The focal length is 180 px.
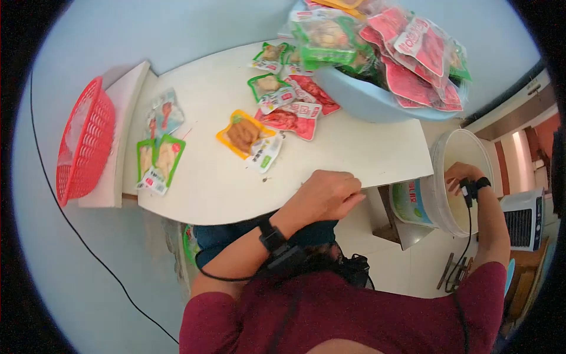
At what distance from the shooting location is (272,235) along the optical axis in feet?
0.930

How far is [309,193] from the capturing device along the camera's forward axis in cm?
29.5

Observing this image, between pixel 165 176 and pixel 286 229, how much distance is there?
0.304m

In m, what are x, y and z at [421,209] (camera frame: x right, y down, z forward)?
(0.372, 0.103, 0.399)

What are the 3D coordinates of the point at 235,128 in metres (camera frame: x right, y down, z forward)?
(-0.111, -0.091, 0.358)

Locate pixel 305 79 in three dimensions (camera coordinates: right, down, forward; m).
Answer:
(0.039, -0.210, 0.373)

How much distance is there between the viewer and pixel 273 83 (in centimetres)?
35.7

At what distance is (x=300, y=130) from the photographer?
0.350m

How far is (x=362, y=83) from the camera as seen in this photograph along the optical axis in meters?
0.202

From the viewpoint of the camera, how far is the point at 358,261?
45.2 centimetres

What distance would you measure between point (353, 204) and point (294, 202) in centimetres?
10.5

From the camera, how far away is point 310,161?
1.128 ft

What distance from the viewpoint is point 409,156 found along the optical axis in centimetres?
33.3

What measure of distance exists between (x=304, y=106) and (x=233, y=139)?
0.522 feet

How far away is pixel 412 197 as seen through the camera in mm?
445

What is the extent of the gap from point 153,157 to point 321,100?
1.390 ft

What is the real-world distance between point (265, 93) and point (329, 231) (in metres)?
0.386

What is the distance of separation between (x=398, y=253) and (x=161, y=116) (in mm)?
1284
